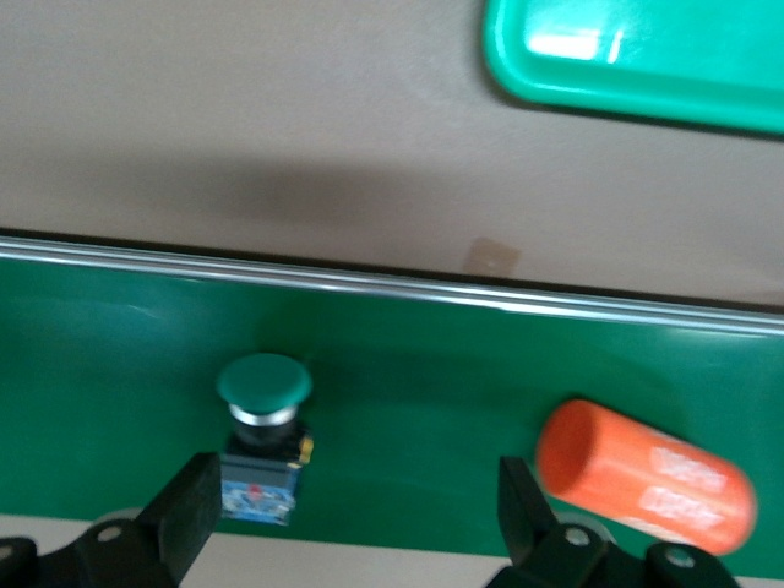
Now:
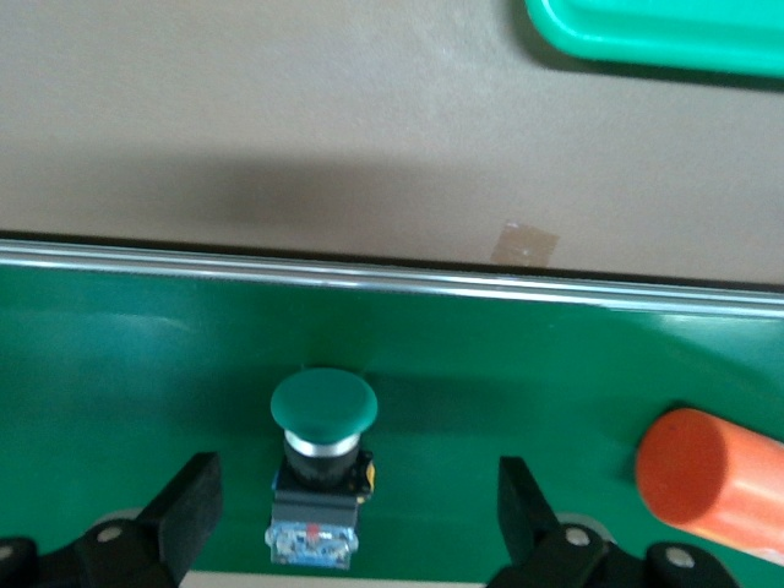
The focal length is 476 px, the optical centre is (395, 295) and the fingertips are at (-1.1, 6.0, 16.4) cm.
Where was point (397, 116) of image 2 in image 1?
[380, 144]
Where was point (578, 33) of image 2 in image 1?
[530, 81]
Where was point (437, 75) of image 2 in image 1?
[415, 110]
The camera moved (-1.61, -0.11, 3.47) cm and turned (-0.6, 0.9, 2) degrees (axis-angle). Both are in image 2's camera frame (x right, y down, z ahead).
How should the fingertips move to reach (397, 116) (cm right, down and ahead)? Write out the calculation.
Same point in image 1: (380, 144)
Lens distortion: small
Without the rotation = (380, 144) rotated by (0.6, -0.9, -2) degrees = (367, 139)
Disparity in x = 367 - 397 = -30 px
Pixels from centre = 367 - 395 = -28 px
Depth = (focal length * move right - pixels from centre * move ahead) / disparity = (476 * (-1.61) - (-28) * 3.47) / (-30) = (-766.36 - (-97.16)) / (-30) = -669.2 / (-30) = 22.3 cm
Right of the camera = (x - centre x) * depth / focal length = (397 - 395) * 22.3 / 476 = 0.1 cm
Down from the camera = (y - centre y) * depth / focal length = (116 - 295) * 22.3 / 476 = -8.4 cm
Offset = (right, down, depth) - fingertips = (0.1, -8.4, 22.3) - (-1.1, 6.0, 16.4) = (1.2, -14.4, 5.9) cm
Between the fingers? no
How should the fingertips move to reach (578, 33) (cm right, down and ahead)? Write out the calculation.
Same point in image 1: (530, 81)
Lens distortion: small
Without the rotation = (530, 81) rotated by (0.6, -0.9, -2) degrees = (515, 71)
Disparity in x = 515 - 578 = -63 px
Pixels from centre = 515 - 395 = 120 px
Depth = (focal length * move right - pixels from centre * move ahead) / disparity = (476 * (-1.61) - 120 * 3.47) / (-63) = (-766.36 - 416.4) / (-63) = -1182.76 / (-63) = 18.8 cm
Right of the camera ≈ 7.3 cm
Down from the camera ≈ -10.5 cm
Offset = (right, down, depth) - fingertips = (7.3, -10.5, 18.8) - (-1.1, 6.0, 16.4) = (8.4, -16.5, 2.4) cm
Between the fingers? no
